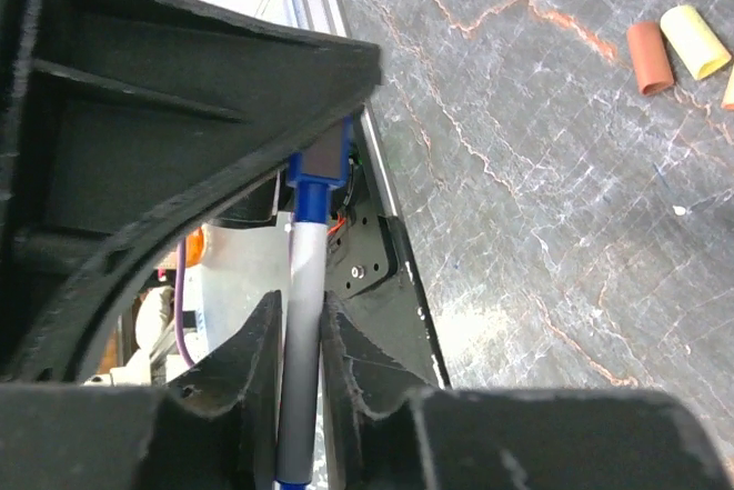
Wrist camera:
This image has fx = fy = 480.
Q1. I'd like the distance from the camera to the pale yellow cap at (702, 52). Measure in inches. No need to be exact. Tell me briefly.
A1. It's roughly 8 inches from the lens.

